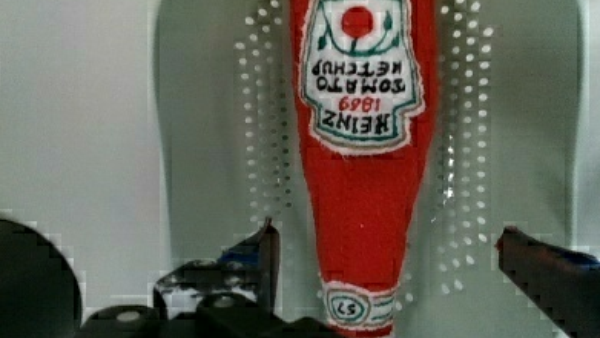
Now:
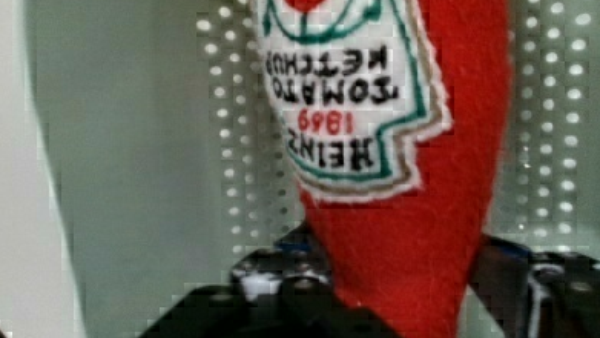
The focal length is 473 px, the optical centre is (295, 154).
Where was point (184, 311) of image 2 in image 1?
on the gripper
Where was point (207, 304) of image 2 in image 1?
on the gripper
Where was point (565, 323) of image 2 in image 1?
on the gripper
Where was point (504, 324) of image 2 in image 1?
on the gripper
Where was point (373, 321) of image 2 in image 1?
on the gripper
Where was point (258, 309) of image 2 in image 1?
on the gripper
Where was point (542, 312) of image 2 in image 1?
on the gripper
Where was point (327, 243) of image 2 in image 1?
moved
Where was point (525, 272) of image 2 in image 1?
on the gripper
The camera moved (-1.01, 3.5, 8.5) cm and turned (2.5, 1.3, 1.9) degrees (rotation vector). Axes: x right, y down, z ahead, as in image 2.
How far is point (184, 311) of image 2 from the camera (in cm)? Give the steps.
Same point in image 1: it moves with the camera, so can't triangulate
Depth ≈ 10.0 cm
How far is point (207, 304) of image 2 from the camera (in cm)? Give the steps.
Same point in image 1: it moves with the camera, so can't triangulate
Depth ≈ 10.1 cm
